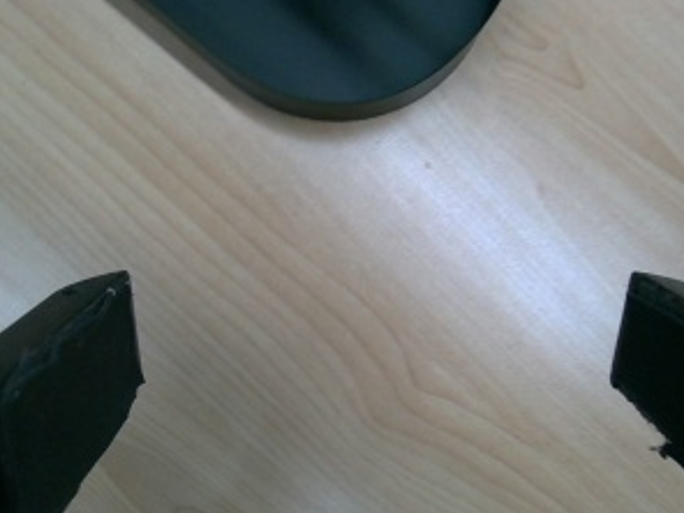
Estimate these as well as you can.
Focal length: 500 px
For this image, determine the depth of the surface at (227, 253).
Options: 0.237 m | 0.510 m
0.237 m
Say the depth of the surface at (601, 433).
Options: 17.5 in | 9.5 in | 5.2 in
9.5 in
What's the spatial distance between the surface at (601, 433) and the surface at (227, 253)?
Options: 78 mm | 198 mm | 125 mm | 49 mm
198 mm
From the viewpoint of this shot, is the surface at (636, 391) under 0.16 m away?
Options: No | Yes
Yes
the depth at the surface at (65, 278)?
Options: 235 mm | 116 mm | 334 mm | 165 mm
235 mm
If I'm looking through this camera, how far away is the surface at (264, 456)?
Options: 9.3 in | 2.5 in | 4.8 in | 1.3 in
9.3 in
